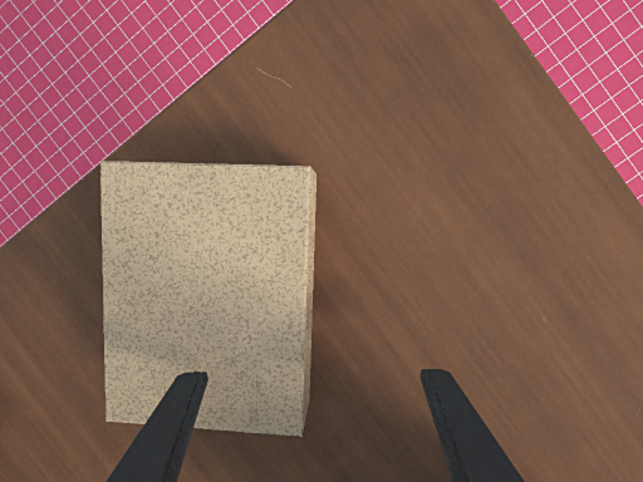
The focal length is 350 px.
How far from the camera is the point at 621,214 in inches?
5.38

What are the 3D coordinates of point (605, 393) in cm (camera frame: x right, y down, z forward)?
(11.6, 6.2, 14.3)

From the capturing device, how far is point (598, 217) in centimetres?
13.7

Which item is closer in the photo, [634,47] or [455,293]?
[455,293]

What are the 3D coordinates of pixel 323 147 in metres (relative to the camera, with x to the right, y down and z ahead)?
(0.001, -0.038, 0.143)

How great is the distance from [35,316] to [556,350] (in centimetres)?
22.4

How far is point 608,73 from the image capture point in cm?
83.0

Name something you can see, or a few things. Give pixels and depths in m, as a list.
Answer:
- box [209, 290]: 0.123 m

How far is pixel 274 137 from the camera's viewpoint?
0.471 feet

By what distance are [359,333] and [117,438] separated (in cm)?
12.1

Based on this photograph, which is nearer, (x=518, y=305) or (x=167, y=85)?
(x=518, y=305)

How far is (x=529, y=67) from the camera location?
0.14 m

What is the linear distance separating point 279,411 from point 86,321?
0.10 m

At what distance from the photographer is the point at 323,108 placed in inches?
5.56

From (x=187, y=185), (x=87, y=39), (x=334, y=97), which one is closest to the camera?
(x=187, y=185)

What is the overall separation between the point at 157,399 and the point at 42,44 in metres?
1.18

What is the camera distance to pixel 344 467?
15.4cm

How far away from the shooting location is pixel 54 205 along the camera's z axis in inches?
6.01
